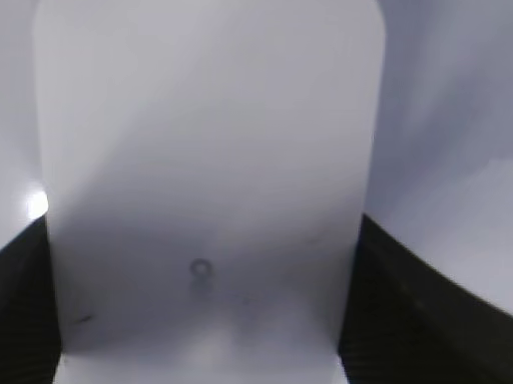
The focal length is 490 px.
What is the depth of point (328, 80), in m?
0.087
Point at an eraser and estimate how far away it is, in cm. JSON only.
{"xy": [207, 137], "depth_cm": 9.0}
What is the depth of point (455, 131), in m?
0.129
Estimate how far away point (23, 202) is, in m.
0.146
